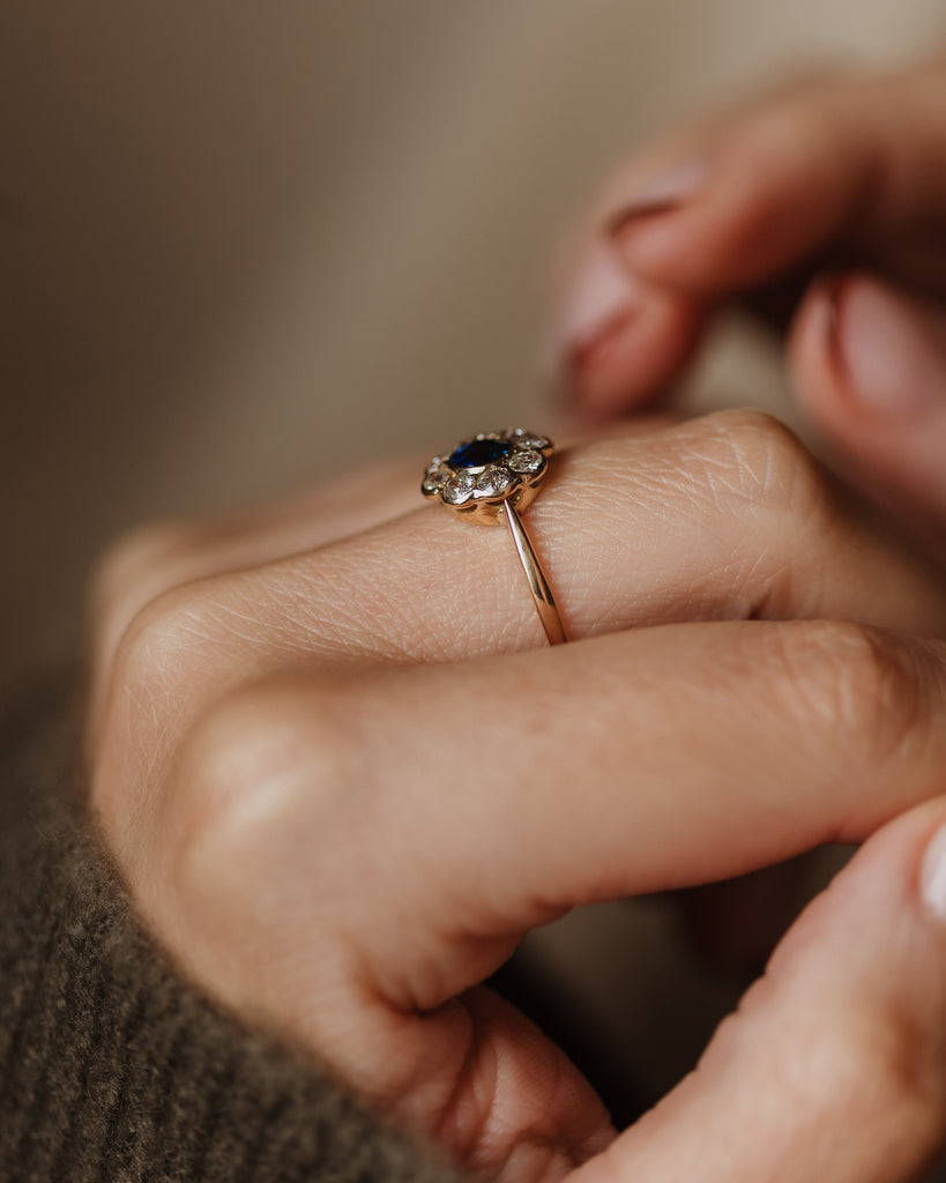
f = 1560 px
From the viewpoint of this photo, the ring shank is twelve centimetres away.
